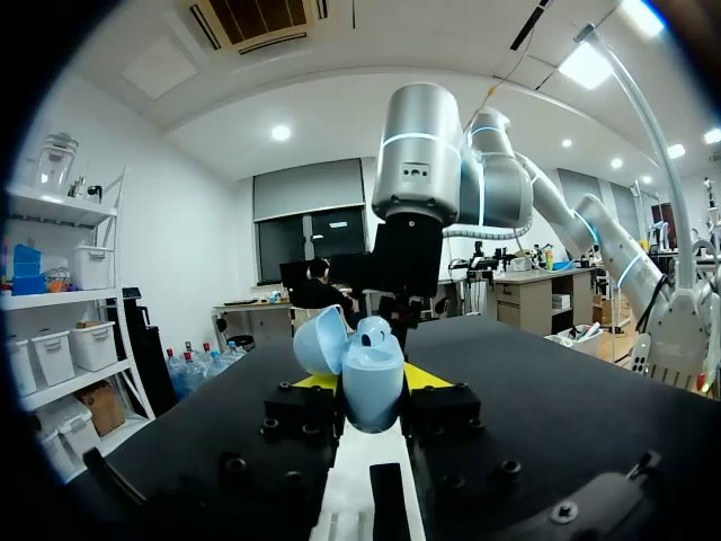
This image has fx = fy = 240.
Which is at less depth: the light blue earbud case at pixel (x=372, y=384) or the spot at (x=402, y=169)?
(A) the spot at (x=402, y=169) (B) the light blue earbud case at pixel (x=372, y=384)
(B) the light blue earbud case at pixel (x=372, y=384)
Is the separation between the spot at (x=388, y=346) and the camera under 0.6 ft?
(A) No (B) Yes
(B) Yes
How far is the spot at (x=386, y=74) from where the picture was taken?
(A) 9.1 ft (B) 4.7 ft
(B) 4.7 ft
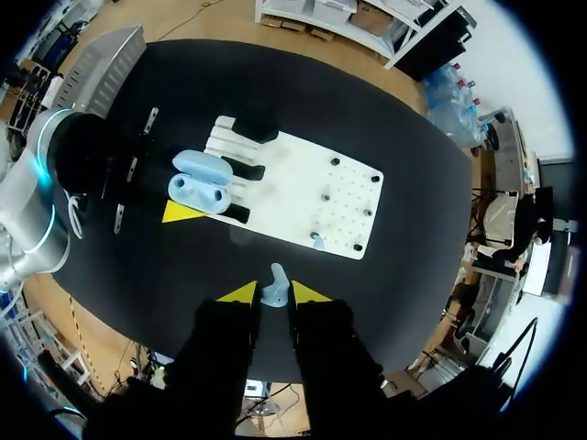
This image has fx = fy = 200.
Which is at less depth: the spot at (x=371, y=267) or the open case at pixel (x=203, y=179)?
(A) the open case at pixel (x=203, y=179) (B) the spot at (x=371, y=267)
(A) the open case at pixel (x=203, y=179)
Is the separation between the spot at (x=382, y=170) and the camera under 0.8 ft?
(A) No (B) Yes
(A) No
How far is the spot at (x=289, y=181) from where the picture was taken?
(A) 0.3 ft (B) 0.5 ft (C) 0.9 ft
(C) 0.9 ft
